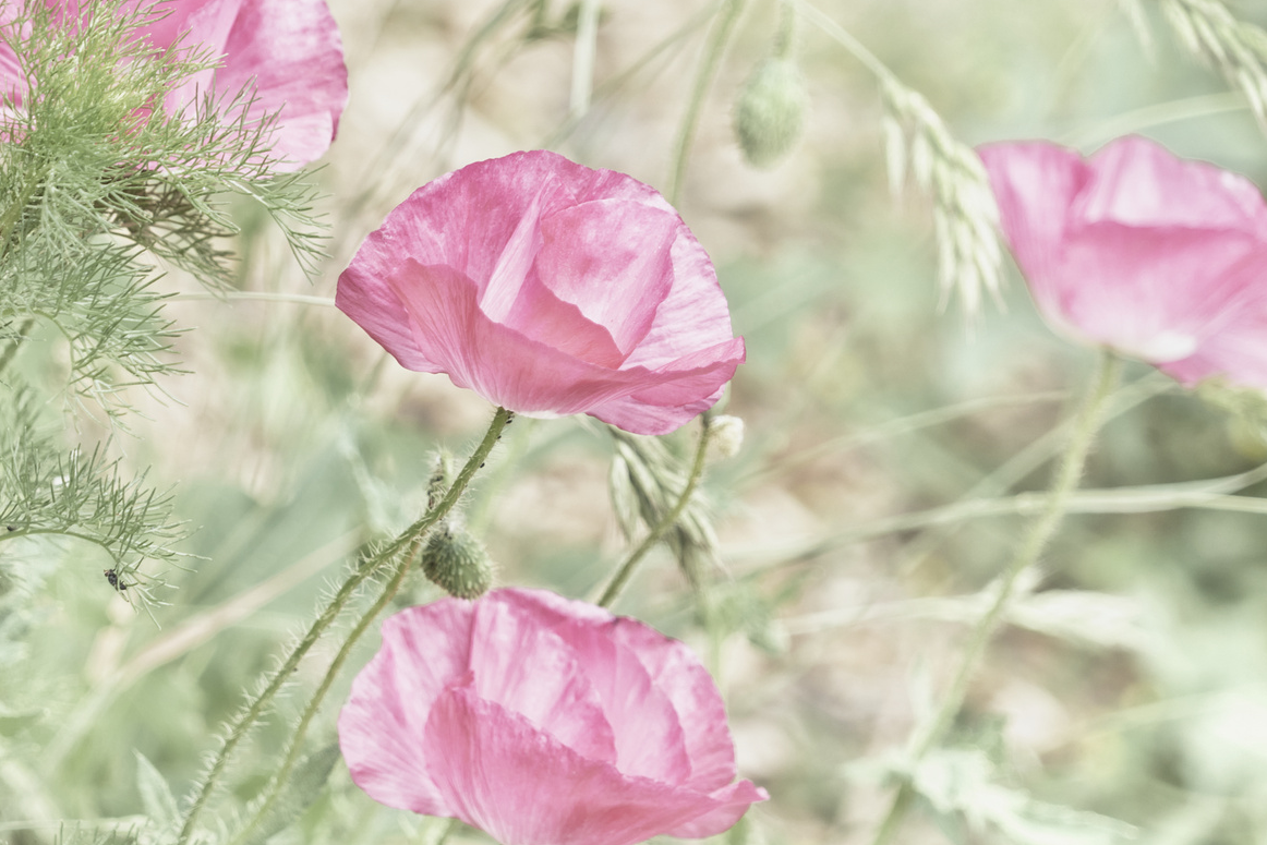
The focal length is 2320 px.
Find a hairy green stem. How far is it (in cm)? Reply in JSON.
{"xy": [968, 663], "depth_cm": 42.8}
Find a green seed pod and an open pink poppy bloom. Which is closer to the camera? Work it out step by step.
Green seed pod: at (771, 112), depth ≈ 41.7 cm
Open pink poppy bloom: at (541, 727), depth ≈ 34.3 cm
Compare the depths: 34.3 < 41.7
Closer: open pink poppy bloom
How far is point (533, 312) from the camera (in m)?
0.32
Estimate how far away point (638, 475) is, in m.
0.36
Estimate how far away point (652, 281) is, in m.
0.32
